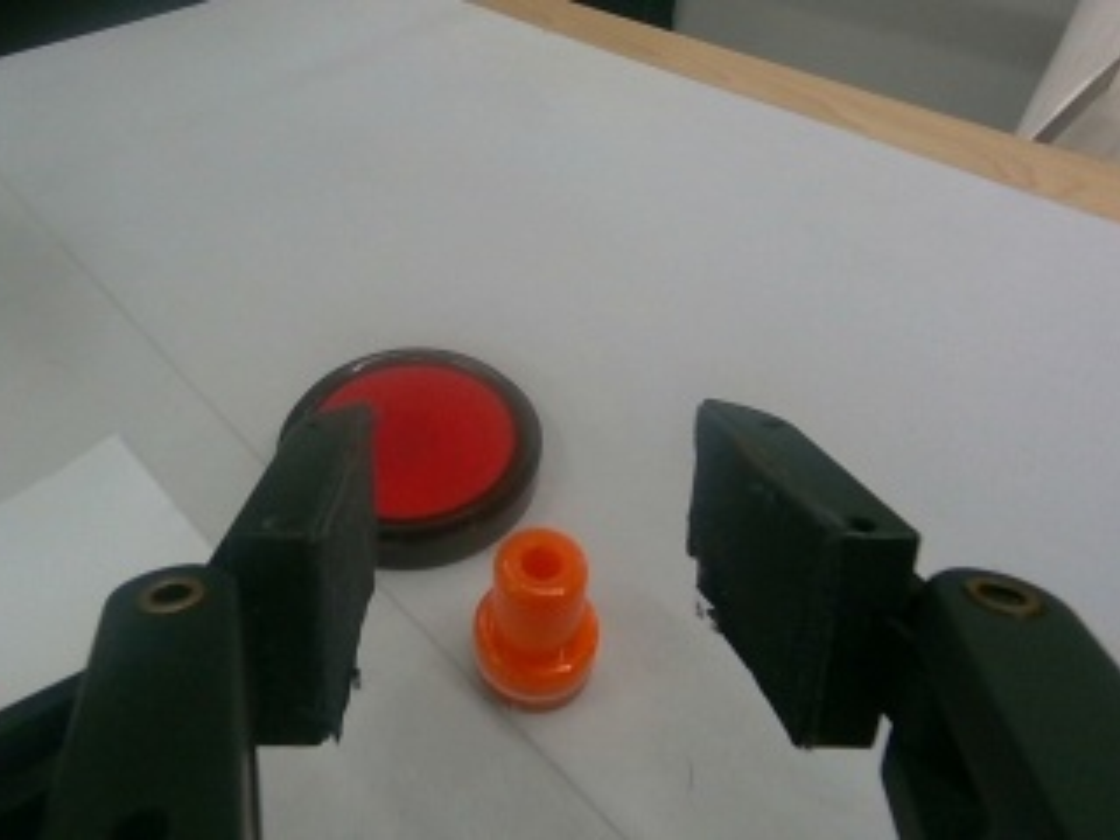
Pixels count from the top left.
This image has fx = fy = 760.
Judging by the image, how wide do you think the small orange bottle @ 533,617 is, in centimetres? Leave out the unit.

2.5

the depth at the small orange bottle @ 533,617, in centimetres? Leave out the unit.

14.3

